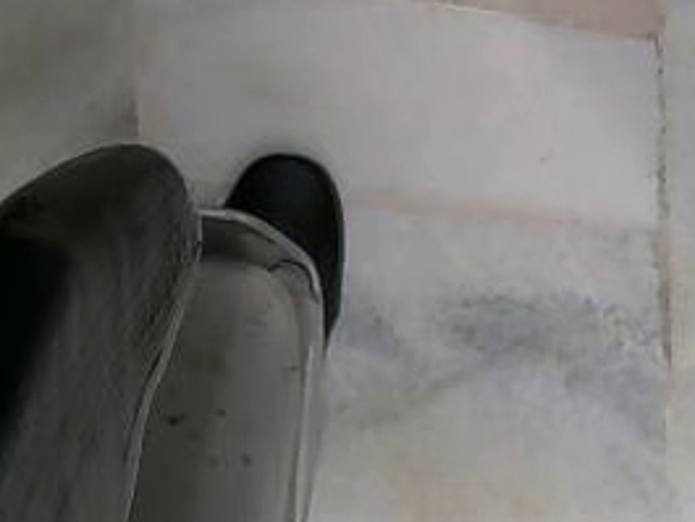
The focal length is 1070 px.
Point x=465, y=56 is at a depth of 23.5 in.
The distance from the camera to point x=643, y=14 is 23.3 in.
The camera is separated from point x=677, y=329 by 24.6 in.
A string stretched from point x=583, y=407 to point x=465, y=56 would measure 8.6 in.
The distance from the camera to point x=583, y=407 comes out to 25.0 in.
Point x=24, y=48 appears at a camera distance of 23.6 in.
